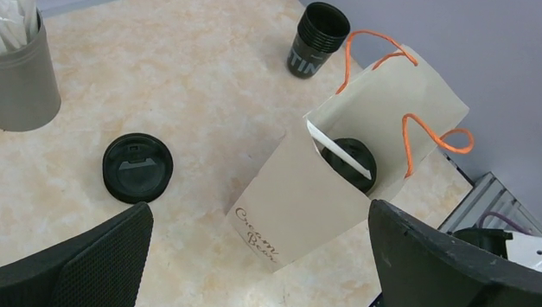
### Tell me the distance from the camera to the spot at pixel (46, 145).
Around 52.5cm.

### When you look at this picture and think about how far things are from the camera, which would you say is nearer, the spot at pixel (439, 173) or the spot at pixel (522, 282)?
The spot at pixel (522, 282).

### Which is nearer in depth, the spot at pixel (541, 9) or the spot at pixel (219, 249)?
The spot at pixel (219, 249).

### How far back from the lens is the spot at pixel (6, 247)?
Around 44.7cm.

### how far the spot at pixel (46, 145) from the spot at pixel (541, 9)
Around 80.9cm.

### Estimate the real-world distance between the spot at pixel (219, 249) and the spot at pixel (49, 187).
Around 25.1cm.

